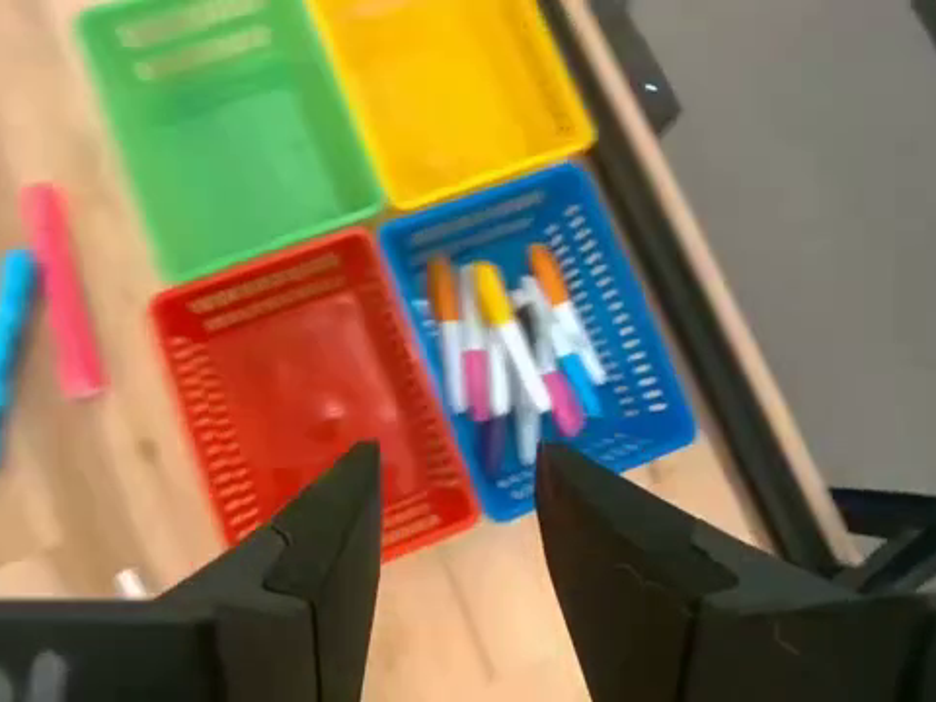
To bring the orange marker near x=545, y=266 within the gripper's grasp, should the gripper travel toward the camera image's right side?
yes
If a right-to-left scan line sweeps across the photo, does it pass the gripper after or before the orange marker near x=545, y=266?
after
